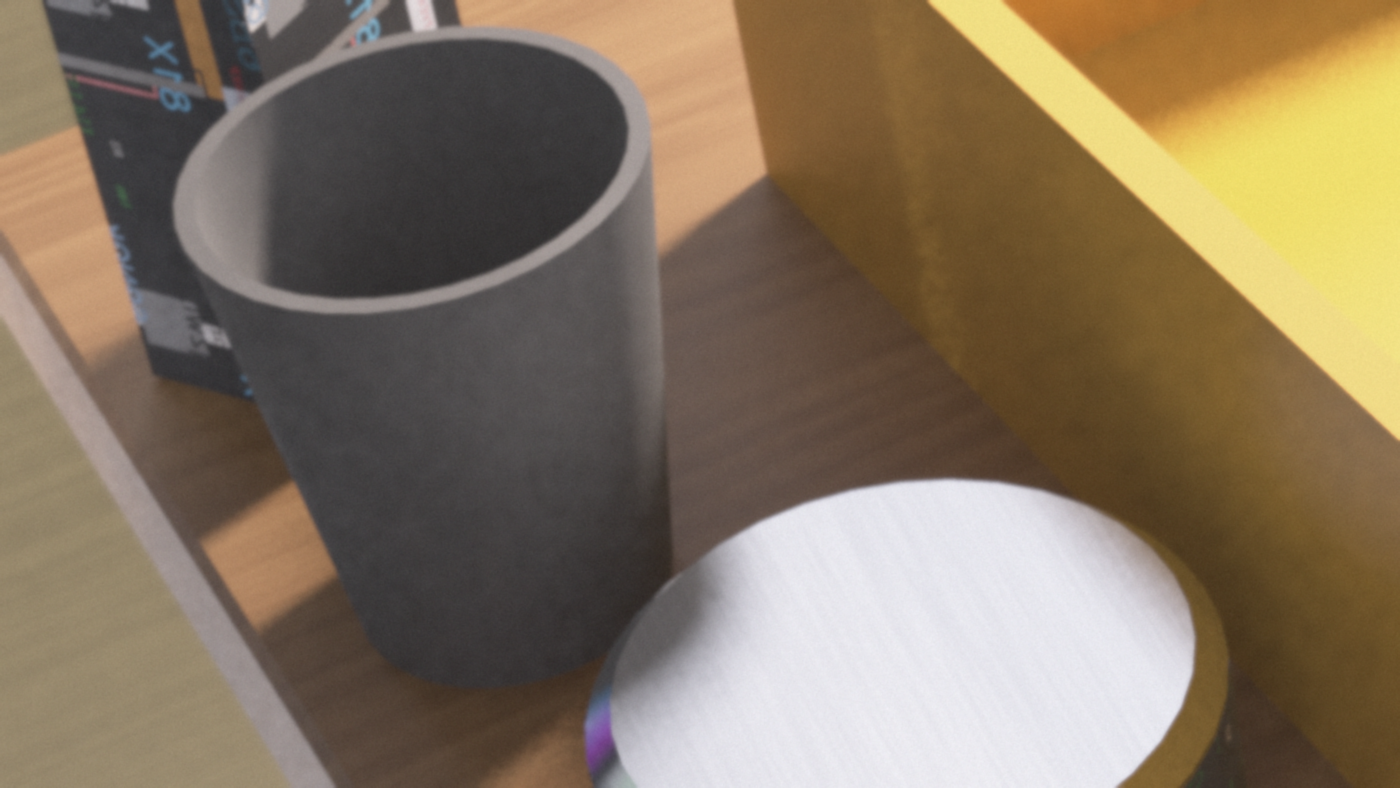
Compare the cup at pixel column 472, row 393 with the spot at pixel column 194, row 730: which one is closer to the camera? cup at pixel column 472, row 393
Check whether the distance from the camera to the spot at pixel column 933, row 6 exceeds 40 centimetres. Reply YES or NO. YES
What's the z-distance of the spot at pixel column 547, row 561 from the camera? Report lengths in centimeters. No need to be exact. 71
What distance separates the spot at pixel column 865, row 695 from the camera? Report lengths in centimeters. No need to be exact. 66
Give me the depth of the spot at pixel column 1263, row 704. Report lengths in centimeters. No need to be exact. 69
